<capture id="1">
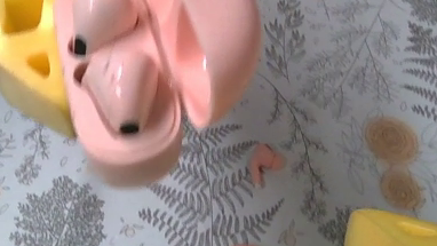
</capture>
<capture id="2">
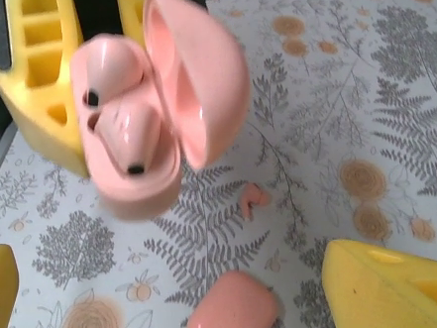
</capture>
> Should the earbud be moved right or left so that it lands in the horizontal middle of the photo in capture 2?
Right.
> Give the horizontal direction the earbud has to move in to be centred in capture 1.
Right.
